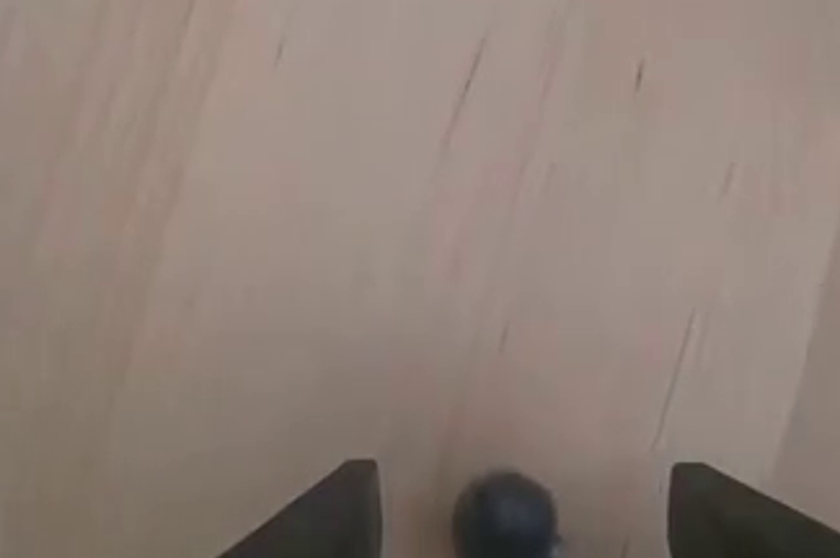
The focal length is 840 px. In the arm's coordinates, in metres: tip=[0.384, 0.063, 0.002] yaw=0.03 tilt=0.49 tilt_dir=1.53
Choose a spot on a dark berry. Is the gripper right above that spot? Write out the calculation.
Dark berry: pixel (505, 530)
Where the gripper would land: (511, 516)
Error right in the picture ≈ -0.001 m
Error up in the picture ≈ -0.002 m
Picture right, in the arm's axes = (cos(yaw), sin(yaw)) = (cos(0.03), sin(0.03)) = (1.000, 0.030)
Picture up, in the arm's axes = (-sin(yaw), cos(yaw)) = (-0.030, 1.000)
Move = error right × picture right + error up × picture up = -0.001 × (1.000, 0.030) + (-0.002) × (-0.030, 1.000) = (-0.001, -0.002) m
Target = tip + move = (0.384, 0.063) + (-0.001, -0.002) = (0.383, 0.061) m
Distance to move = √((-0.001)² + (-0.002)²) = 0.002 m
Lined up (within 0.02 m)? 0.002 < 0.02, so yes
